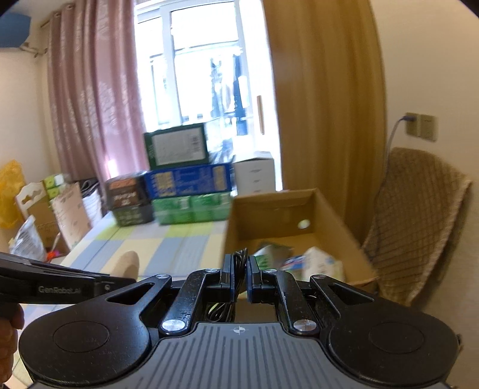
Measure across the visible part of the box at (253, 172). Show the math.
Real size ≈ 12.3 cm
Endpoints: (234, 175), (275, 170)
Size in the image = √((275 − 234)² + (175 − 170)²) = 41 px
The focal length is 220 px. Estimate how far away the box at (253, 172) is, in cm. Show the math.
Distance from the camera = focal length × real size / size in the image = 220 × 12.3 / 41 = 66.0 cm
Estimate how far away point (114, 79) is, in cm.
132.1
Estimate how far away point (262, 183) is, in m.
0.680
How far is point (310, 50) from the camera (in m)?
0.648
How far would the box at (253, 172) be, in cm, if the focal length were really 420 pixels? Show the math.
Distance from the camera = focal length × real size / size in the image = 420 × 12.3 / 41 = 126.0 cm
